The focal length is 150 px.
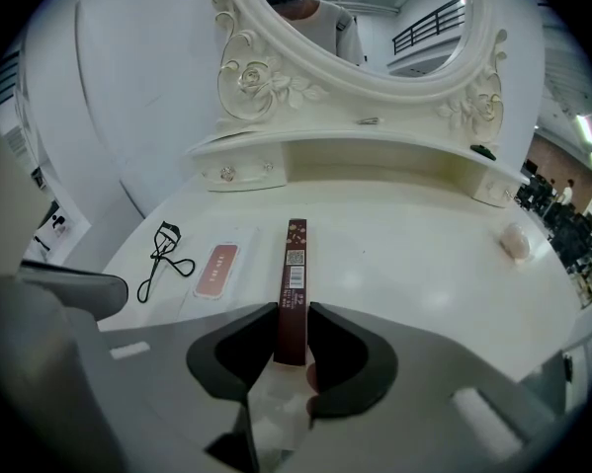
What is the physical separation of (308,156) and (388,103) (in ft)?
0.639

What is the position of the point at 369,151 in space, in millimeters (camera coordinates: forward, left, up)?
(268, -154, 178)

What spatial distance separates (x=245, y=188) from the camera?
0.245 meters

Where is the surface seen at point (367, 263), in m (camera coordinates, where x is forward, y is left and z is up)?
(0.134, -0.068, -0.026)

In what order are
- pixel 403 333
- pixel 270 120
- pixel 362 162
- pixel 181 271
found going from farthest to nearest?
pixel 362 162 → pixel 270 120 → pixel 181 271 → pixel 403 333

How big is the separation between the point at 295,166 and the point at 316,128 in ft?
0.439

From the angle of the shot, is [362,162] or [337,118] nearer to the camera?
[337,118]

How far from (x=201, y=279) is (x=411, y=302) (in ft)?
0.607

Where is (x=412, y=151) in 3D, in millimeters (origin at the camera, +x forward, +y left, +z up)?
(245, -252, 181)

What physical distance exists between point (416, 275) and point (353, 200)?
13.0 centimetres

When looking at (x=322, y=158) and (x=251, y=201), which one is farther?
(x=322, y=158)

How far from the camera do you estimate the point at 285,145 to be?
211 millimetres

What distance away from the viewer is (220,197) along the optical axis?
0.248 m

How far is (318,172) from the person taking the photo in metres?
0.281

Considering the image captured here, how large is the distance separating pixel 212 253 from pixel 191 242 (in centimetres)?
6.4

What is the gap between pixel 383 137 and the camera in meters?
0.163

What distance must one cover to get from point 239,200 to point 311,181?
130 mm

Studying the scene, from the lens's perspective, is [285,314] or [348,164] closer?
[285,314]

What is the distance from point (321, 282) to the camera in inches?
4.95

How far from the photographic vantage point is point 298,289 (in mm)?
110

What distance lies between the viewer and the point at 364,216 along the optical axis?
0.590 feet

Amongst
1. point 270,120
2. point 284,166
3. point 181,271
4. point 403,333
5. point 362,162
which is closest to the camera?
point 403,333

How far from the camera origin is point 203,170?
231mm
